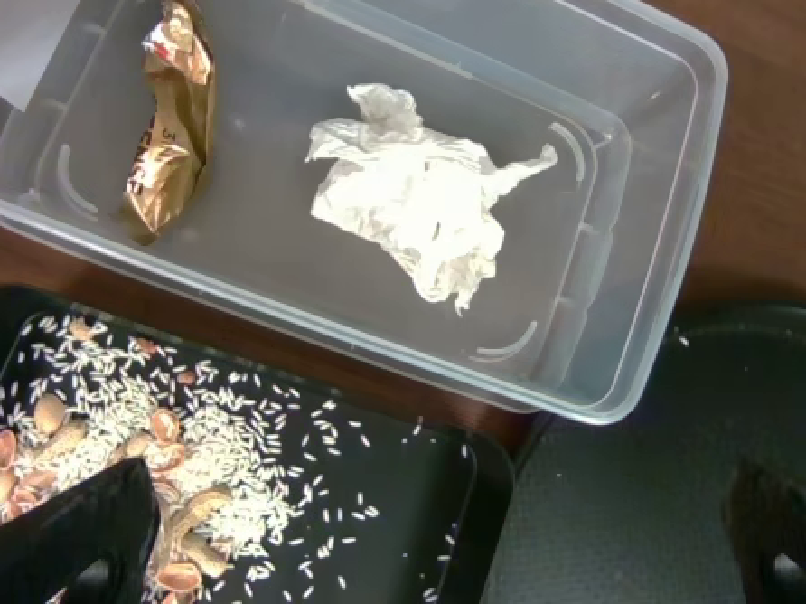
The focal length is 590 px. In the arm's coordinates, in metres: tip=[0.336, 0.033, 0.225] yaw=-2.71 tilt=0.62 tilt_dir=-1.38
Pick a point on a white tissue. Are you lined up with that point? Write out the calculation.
White tissue: pixel (411, 190)
Going straight down, the gripper lands at: (370, 401)
Gap right in the picture ≈ 0.015 m
Gap up in the picture ≈ 0.107 m
Picture right, in the arm's axes = (cos(yaw), sin(yaw)) = (cos(-2.71), sin(-2.71)) = (-0.908, -0.418)
Picture up, in the arm's axes = (-sin(yaw), cos(yaw)) = (0.418, -0.908)
Move = gap right * picture right + gap up * picture up = 0.015 * (-0.908, -0.418) + 0.107 * (0.418, -0.908) = (0.031, -0.103) m
Target = tip + move = (0.336, 0.033) + (0.031, -0.103) = (0.367, -0.070) m
Distance to move = sqrt(0.031^2 + (-0.103)^2) = 0.108 m
Lined up (within 0.02 m)? 0.108 >= 0.02, so no
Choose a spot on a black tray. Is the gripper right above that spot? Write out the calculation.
Black tray: pixel (434, 476)
Going straight down, the gripper lands at: (370, 401)
Gap right in the picture ≈ 0.037 m
Gap up in the picture ≈ -0.041 m
Picture right, in the arm's axes = (cos(yaw), sin(yaw)) = (cos(-2.71), sin(-2.71)) = (-0.908, -0.418)
Picture up, in the arm's axes = (-sin(yaw), cos(yaw)) = (0.418, -0.908)
Move = gap right * picture right + gap up * picture up = 0.037 * (-0.908, -0.418) + (-0.041) * (0.418, -0.908) = (-0.051, 0.022) m
Target = tip + move = (0.336, 0.033) + (-0.051, 0.022) = (0.285, 0.055) m
Distance to move = sqrt((-0.051)^2 + 0.022^2) = 0.056 m
Lined up (within 0.02 m)? 0.056 >= 0.02, so no
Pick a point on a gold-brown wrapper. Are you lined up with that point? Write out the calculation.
Gold-brown wrapper: pixel (168, 169)
Going straight down, the gripper lands at: (370, 401)
Gap right in the picture ≈ -0.104 m
Gap up in the picture ≈ 0.114 m
Picture right, in the arm's axes = (cos(yaw), sin(yaw)) = (cos(-2.71), sin(-2.71)) = (-0.908, -0.418)
Picture up, in the arm's axes = (-sin(yaw), cos(yaw)) = (0.418, -0.908)
Move = gap right * picture right + gap up * picture up = -0.104 * (-0.908, -0.418) + 0.114 * (0.418, -0.908) = (0.142, -0.060) m
Target = tip + move = (0.336, 0.033) + (0.142, -0.060) = (0.478, -0.027) m
Distance to move = sqrt(0.142^2 + (-0.060)^2) = 0.154 m
Lined up (within 0.02 m)? 0.154 >= 0.02, so no
